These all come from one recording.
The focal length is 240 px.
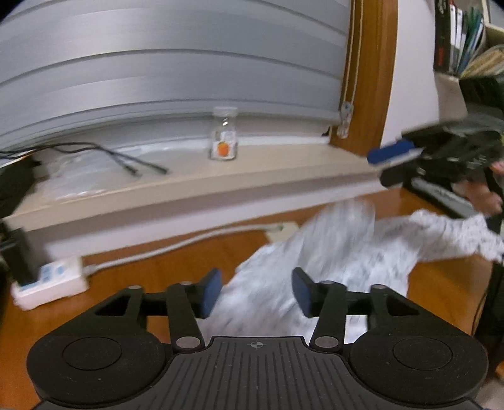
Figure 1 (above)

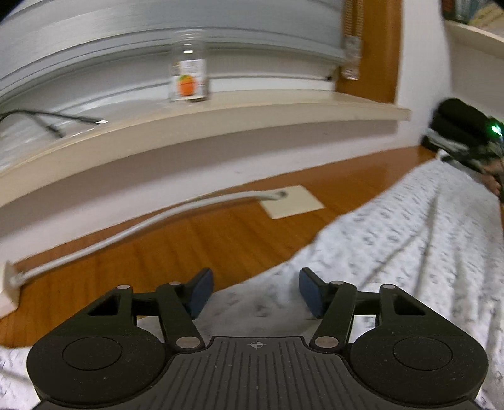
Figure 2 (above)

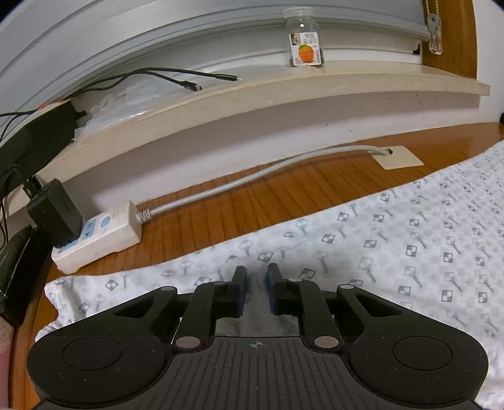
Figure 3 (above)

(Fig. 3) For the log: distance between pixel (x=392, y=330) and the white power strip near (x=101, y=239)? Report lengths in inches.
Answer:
10.1 inches
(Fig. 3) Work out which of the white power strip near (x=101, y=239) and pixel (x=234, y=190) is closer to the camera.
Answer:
the white power strip near (x=101, y=239)
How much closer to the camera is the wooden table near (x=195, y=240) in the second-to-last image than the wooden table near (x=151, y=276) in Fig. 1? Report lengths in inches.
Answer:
2.8 inches
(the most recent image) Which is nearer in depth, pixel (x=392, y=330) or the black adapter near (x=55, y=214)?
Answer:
pixel (x=392, y=330)
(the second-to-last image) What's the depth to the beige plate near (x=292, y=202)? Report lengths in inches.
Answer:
11.0 inches
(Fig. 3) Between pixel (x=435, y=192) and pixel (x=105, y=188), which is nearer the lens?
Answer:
pixel (x=435, y=192)
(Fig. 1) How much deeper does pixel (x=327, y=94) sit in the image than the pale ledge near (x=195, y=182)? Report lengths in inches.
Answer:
6.5 inches
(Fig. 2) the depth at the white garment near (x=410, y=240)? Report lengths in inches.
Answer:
8.3 inches
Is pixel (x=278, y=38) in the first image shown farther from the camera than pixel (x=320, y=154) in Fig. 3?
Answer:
yes
